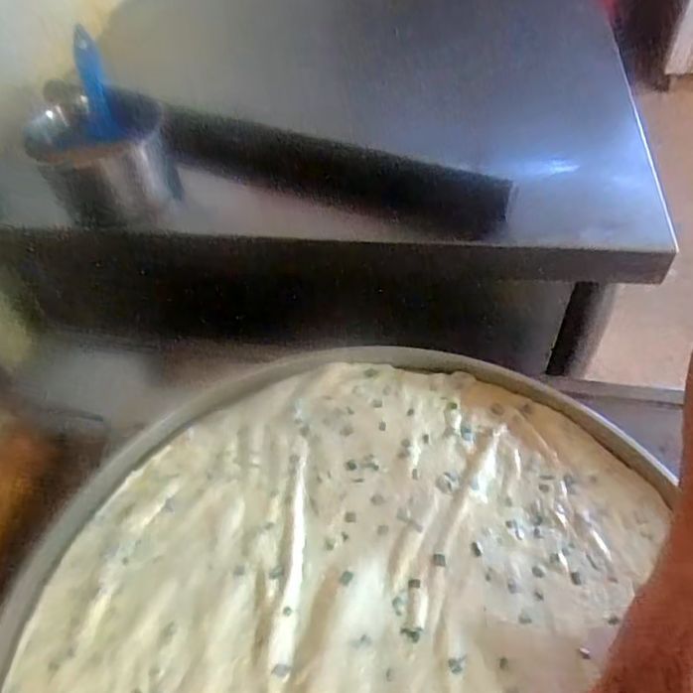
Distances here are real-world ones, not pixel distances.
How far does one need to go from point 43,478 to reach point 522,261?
0.51 metres

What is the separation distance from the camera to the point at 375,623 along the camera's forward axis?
0.44m

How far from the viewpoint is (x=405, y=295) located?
0.67 m

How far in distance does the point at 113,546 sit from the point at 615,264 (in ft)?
1.75

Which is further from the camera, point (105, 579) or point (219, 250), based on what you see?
point (219, 250)

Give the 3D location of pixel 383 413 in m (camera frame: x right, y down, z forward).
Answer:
(0.036, 0.065, 0.561)

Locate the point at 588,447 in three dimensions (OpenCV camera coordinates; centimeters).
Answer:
(21.8, 9.1, 52.2)

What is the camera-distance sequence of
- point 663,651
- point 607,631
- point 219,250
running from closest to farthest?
point 663,651
point 607,631
point 219,250

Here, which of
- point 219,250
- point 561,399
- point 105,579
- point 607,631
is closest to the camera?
point 607,631

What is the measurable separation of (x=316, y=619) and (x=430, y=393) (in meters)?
0.23

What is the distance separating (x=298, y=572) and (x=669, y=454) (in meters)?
0.38

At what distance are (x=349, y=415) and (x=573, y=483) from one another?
209 millimetres

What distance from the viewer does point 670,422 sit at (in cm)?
57.5

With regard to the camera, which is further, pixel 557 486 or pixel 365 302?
pixel 365 302

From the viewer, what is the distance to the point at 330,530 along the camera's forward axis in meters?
0.49

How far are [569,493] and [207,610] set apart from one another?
1.034 feet

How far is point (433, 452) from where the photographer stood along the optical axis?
53.1cm

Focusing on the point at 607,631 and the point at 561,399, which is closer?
the point at 607,631

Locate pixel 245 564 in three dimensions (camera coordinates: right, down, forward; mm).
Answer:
(-83, 179, 477)

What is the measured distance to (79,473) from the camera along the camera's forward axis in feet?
1.88

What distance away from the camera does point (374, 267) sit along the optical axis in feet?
2.06

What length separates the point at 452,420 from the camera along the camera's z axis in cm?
55.1

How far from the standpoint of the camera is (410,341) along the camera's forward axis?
0.75 metres
